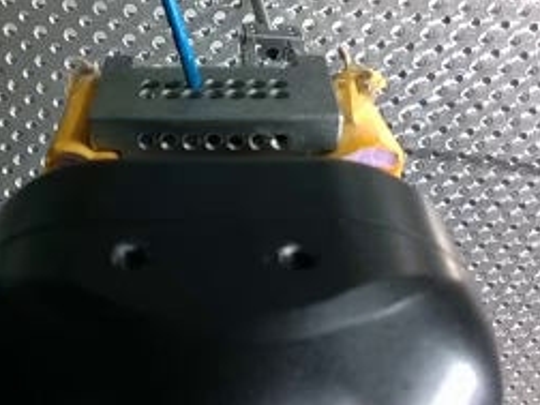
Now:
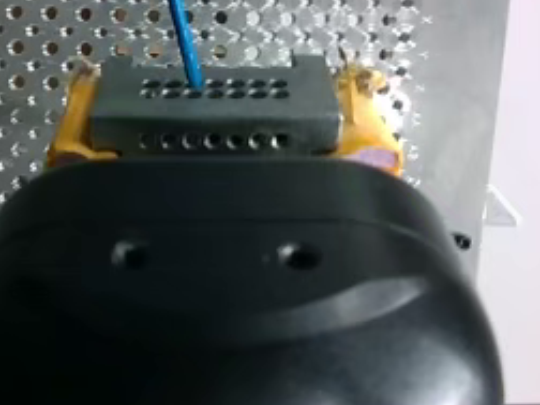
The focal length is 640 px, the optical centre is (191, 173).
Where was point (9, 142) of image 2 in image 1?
out of view
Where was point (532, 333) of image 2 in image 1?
out of view
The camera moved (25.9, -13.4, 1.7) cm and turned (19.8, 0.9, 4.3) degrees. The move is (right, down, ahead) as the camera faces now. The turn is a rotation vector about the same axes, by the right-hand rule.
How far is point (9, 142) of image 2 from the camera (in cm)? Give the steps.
Same point in image 1: out of view, so can't triangulate
Depth by eye ≈ 39.0 cm
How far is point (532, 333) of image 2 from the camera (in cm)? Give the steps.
Same point in image 1: out of view, so can't triangulate
Depth by eye ≈ 45.9 cm
